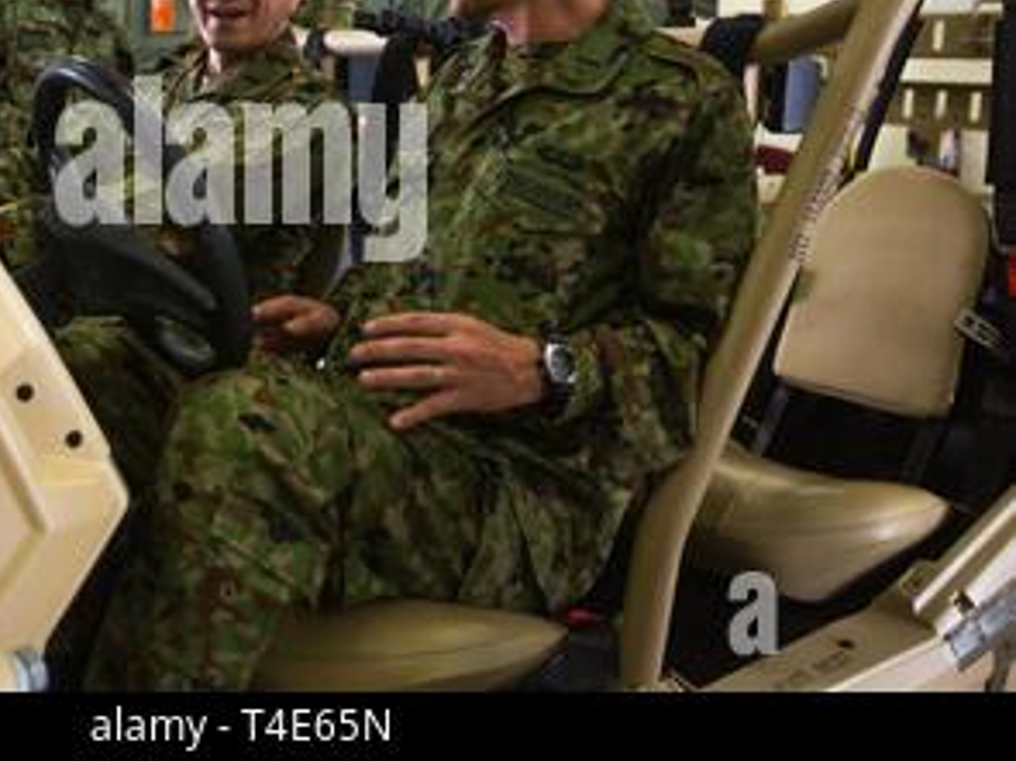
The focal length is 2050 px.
The object referred to as the steering wheel seen at (129, 256) is roughly 0.35 m long.
In this photo, of the vehicle seat seen at (859, 359) and the steering wheel seen at (129, 256), the more distant one is the vehicle seat.
